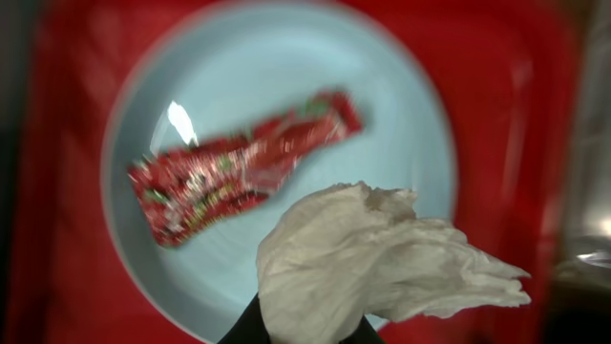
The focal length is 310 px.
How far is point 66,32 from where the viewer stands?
0.20 meters

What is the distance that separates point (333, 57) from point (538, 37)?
10.0 cm

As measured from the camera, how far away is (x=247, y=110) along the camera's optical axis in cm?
17.7

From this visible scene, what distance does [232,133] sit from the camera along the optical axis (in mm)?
176

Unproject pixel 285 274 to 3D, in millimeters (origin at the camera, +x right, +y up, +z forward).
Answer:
(-4, -23, 70)

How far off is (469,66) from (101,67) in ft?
0.73

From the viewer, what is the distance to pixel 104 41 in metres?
0.20

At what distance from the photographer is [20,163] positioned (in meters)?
0.20

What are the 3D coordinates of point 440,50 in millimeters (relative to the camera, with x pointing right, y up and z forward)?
(74, 65, 165)

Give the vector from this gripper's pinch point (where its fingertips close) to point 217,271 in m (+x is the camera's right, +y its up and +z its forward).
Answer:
(-0.050, -0.025, 0.088)

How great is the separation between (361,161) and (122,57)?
0.16m

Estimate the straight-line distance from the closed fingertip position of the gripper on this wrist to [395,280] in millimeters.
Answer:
30

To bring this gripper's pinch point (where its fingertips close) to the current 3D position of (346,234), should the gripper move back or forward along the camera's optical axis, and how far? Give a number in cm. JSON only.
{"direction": "back", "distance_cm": 2.1}

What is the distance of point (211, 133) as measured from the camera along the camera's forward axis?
0.18 metres

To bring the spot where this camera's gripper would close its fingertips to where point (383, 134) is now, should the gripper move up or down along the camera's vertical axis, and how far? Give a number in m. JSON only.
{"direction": "up", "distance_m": 0.054}

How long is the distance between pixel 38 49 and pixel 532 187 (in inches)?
11.69

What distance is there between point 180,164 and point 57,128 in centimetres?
9.8

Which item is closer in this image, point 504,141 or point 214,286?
point 504,141

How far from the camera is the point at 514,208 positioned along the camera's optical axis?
0.16 metres

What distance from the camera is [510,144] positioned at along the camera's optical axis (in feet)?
0.53

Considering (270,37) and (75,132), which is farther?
(75,132)

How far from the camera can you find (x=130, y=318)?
7.78 inches

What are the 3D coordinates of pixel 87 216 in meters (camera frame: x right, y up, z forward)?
(-0.142, -0.030, 0.202)

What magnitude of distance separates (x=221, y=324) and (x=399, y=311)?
12.8 cm

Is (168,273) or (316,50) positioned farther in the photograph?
(168,273)
